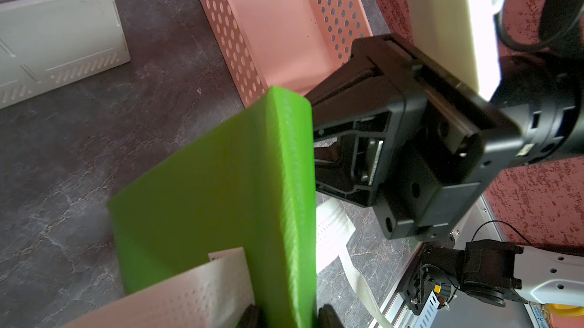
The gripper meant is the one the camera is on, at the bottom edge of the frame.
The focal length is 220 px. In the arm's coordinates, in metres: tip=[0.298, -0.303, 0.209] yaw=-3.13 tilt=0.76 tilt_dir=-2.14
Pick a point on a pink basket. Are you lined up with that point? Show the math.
Pink basket: at (284, 41)
Spot straight below the gripper: (289, 315)
Offset right in the picture ≈ 0.090 m, after correcting for the viewing angle (in raw pixels, the point is left of the landing spot)
Offset up in the picture ≈ 0.308 m
Picture right, in the arm's axes = (cos(yaw), sin(yaw)) = (cos(-3.13), sin(-3.13)) = (-1.000, -0.012)
Picture up, in the arm's axes = (-sin(yaw), cos(yaw)) = (0.012, -1.000)
Move = offset right × picture right + offset up × picture up = 0.090 × (-1.000, -0.012) + 0.308 × (0.012, -1.000) = (-0.086, -0.309) m
New position = tip + move = (0.298, -0.303) + (-0.086, -0.309) = (0.212, -0.612) m
Distance to move = √((-0.086)² + (-0.309)²) = 0.321 m
Lined up (within 0.02 m)? 0.321 ≥ 0.02, so no
